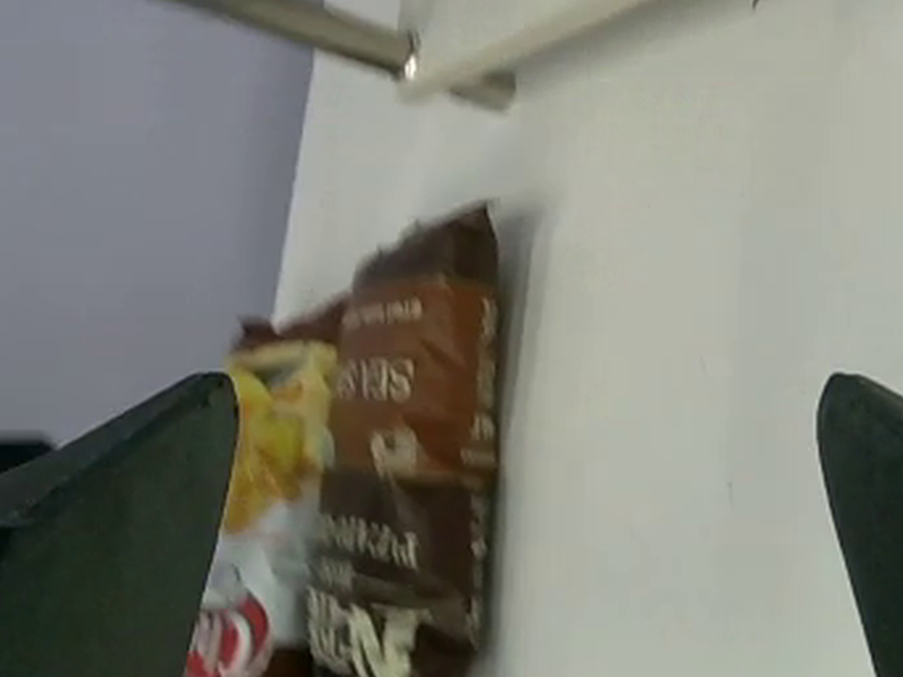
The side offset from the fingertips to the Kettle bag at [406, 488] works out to 60 mm left.
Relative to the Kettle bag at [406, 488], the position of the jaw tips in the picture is higher.
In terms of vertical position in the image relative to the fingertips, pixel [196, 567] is further down.
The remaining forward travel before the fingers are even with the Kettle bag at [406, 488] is 158 mm.
